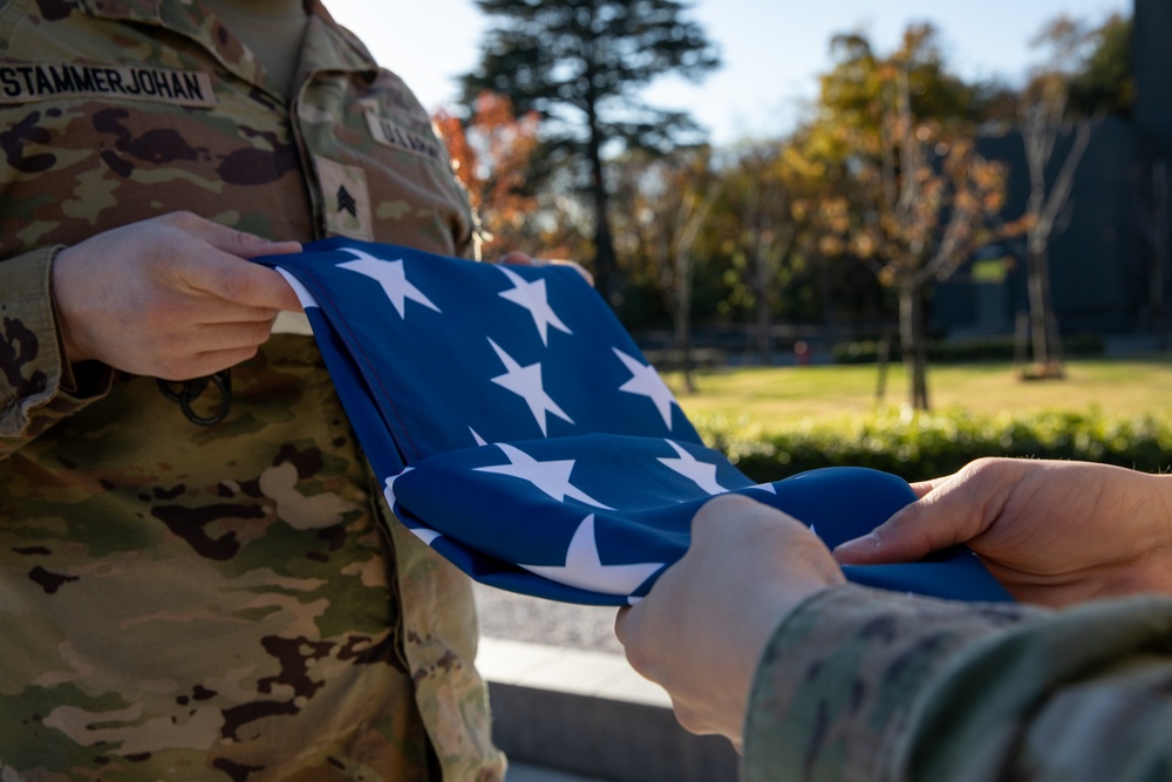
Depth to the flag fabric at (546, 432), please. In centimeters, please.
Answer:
89.5 cm
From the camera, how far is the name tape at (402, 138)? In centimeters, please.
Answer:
103.6 cm
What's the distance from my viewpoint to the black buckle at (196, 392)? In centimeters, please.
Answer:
90.3 cm
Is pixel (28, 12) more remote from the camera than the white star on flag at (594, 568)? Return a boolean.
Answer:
true
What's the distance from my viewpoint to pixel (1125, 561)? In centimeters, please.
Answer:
76.4 cm
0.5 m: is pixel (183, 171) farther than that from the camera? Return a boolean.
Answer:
true
